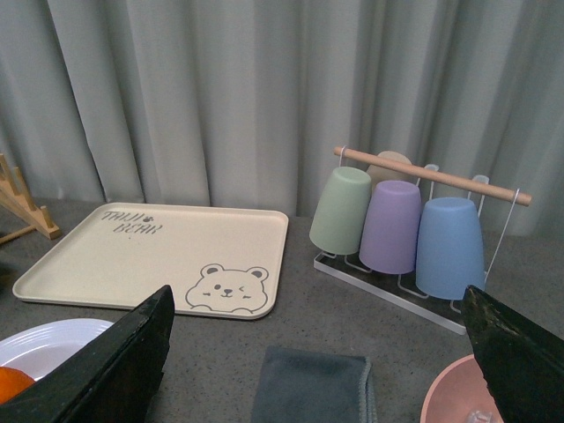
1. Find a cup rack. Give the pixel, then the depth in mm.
(388, 166), 479 mm
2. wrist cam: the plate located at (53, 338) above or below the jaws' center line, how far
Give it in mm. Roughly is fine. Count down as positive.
258
